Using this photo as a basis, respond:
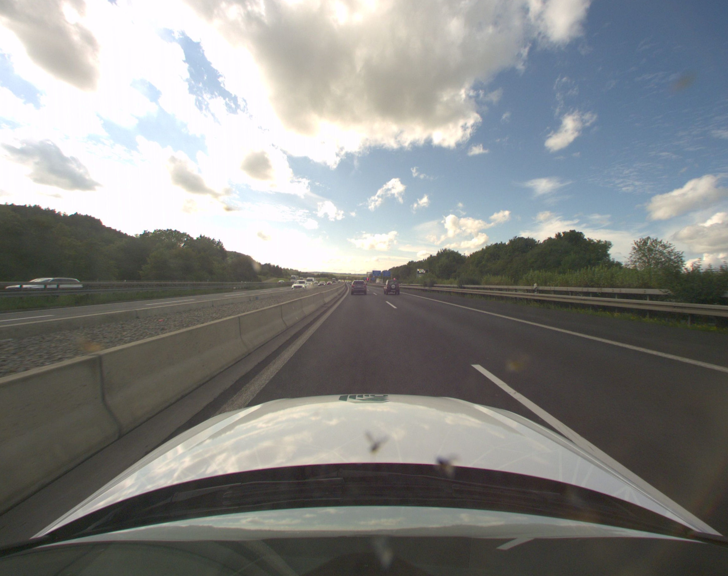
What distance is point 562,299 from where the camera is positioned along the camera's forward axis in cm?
1519

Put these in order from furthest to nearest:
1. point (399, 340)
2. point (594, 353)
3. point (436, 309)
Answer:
point (436, 309)
point (399, 340)
point (594, 353)

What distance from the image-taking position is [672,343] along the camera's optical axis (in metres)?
6.90

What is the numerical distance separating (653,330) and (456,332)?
18.0 feet

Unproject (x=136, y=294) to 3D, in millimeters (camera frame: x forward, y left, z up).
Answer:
(26424, 20257, -556)

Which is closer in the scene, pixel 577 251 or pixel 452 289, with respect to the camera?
pixel 452 289

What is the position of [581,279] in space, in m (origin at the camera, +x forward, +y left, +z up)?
(14.20, -10.15, 0.40)

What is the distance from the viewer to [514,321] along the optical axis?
10894 mm

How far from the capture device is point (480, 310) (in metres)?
14.9

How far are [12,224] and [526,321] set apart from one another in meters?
54.1

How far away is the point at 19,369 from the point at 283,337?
5.82 metres

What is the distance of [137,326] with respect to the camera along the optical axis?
19.0ft

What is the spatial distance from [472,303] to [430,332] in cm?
1235

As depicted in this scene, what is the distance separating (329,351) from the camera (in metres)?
6.72

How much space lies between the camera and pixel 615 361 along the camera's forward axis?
5.60 metres

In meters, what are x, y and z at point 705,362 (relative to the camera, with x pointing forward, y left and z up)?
(5.39, -5.98, -1.28)

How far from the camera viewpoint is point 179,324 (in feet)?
20.8

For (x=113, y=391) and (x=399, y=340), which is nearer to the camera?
(x=113, y=391)

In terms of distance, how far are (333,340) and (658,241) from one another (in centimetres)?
7038

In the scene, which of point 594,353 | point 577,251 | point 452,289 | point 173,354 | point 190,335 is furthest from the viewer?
point 577,251

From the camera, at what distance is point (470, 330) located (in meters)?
9.22

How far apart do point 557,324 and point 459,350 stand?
5473 mm

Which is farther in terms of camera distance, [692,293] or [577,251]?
[577,251]
